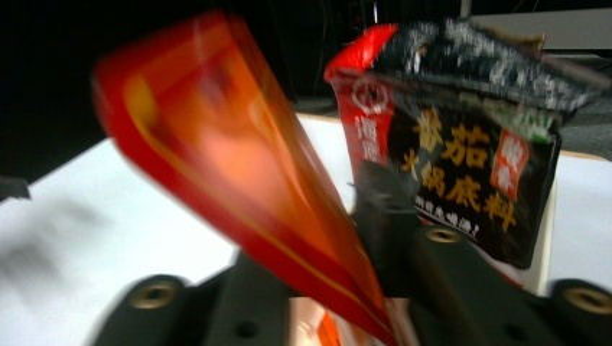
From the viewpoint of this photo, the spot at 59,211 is 48.8 cm away.
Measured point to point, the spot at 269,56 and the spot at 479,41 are 153.9 cm apart.
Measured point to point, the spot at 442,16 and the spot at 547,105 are 209.2 cm apart.
